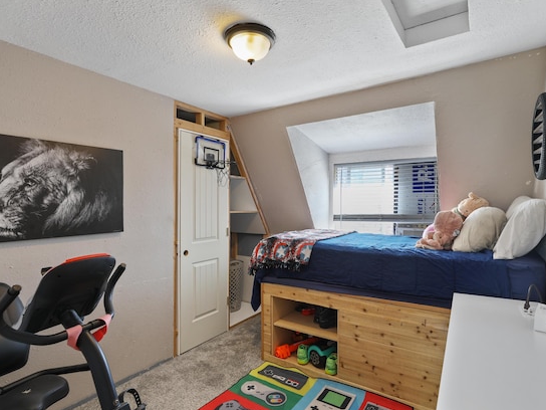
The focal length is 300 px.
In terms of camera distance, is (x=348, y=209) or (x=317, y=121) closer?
(x=317, y=121)

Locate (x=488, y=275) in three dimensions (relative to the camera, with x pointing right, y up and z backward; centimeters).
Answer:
(132, -43, -176)

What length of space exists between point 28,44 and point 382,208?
3308mm

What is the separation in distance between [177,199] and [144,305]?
96 centimetres

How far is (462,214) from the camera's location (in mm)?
2266

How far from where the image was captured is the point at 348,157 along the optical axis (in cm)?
363

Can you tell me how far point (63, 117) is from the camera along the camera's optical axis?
211cm

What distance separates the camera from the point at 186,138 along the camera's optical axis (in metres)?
2.92

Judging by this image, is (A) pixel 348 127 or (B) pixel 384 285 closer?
(B) pixel 384 285

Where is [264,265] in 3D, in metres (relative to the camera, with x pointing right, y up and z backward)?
(-0.07, -0.54, -2.68)

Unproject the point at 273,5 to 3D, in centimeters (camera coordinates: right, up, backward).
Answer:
(1, 96, -142)

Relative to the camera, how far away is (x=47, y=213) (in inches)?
79.5

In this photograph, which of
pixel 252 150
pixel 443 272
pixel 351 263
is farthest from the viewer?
pixel 252 150

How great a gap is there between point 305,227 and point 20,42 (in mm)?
2875

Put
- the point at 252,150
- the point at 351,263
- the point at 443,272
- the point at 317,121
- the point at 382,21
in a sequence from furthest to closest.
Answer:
the point at 252,150, the point at 317,121, the point at 351,263, the point at 443,272, the point at 382,21

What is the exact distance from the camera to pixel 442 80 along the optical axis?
2.12 m

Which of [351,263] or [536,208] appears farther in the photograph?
[351,263]

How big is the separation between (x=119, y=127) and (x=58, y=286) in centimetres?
156

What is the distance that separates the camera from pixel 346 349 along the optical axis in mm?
2289

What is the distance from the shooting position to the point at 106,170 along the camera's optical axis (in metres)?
2.31

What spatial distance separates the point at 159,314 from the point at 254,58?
88.4 inches

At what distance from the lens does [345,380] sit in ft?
7.53

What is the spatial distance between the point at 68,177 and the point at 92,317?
1.02 metres
